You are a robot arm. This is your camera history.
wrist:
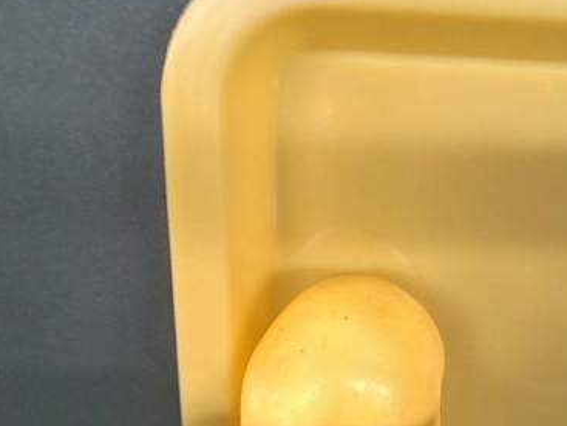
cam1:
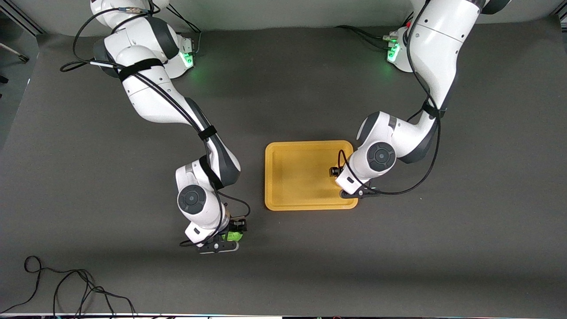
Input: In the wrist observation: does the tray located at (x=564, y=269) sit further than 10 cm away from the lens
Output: Yes
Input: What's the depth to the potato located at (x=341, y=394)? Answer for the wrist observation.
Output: 14.2 cm
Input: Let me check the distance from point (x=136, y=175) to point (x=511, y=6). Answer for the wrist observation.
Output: 11.3 cm
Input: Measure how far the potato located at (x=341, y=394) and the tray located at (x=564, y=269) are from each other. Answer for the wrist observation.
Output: 8.5 cm
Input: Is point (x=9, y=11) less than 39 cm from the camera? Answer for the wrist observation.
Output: Yes
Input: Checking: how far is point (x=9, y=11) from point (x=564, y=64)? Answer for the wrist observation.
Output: 15.1 cm
